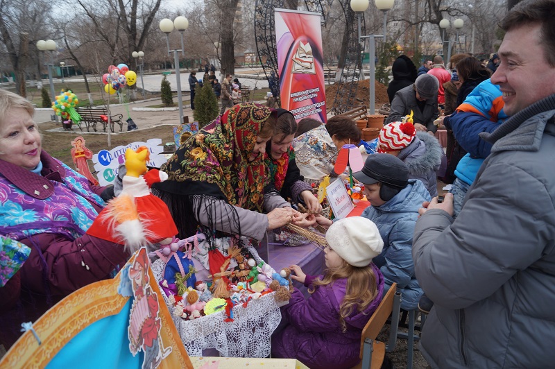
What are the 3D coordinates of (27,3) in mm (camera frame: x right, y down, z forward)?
(-12656, -9181, 20891)

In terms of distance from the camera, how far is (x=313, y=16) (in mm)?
6844

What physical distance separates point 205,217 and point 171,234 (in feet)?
1.97

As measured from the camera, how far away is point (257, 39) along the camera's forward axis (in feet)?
29.4

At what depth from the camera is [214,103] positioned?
1196cm

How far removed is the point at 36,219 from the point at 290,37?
17.9ft

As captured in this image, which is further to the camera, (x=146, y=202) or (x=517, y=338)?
(x=146, y=202)

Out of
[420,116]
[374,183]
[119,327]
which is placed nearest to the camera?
[119,327]

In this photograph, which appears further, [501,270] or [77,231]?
[77,231]

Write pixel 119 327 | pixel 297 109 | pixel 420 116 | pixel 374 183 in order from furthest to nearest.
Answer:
pixel 297 109, pixel 420 116, pixel 374 183, pixel 119 327

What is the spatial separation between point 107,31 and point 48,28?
10.6 ft

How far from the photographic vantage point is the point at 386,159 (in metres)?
2.61

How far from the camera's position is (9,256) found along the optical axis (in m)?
1.18

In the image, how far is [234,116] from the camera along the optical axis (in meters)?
2.32

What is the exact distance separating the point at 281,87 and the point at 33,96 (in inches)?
957

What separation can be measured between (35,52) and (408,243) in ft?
84.2

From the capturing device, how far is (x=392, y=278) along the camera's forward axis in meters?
2.50

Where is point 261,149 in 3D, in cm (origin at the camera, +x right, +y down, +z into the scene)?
(-10, -21, 246)

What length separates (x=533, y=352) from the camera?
1.23 metres

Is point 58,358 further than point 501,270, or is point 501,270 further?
point 501,270

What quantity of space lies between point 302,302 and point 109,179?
8.90ft

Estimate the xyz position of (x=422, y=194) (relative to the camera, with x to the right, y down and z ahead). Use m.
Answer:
(0.95, 0.07, 2.71)

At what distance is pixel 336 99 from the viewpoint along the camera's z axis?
582 inches
